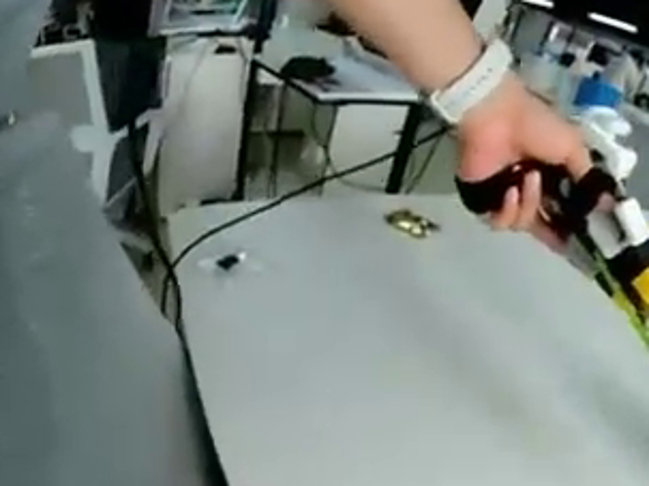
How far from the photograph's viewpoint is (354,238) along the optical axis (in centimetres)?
53.4

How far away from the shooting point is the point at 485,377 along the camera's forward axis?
353 mm

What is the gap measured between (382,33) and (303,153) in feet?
6.970

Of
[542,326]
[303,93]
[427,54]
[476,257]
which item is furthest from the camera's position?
[303,93]

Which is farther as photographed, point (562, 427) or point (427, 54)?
point (562, 427)

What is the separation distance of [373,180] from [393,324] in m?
1.980

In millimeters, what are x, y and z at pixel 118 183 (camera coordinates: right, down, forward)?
(-746, -241, 1498)

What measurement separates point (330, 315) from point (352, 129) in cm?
183.2

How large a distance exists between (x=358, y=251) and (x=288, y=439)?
0.264 meters

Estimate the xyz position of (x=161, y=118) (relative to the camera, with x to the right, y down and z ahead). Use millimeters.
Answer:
(-678, -509, 1702)

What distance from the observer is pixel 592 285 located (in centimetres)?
53.0

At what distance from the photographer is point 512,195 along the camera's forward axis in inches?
11.72

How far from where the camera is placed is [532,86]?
10.137 ft

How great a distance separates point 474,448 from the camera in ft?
0.945

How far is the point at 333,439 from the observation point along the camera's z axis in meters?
0.288

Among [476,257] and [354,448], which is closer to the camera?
[354,448]

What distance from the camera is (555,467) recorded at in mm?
271

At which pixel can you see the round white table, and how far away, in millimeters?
(453, 427), 304 millimeters

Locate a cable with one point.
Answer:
(270,204)
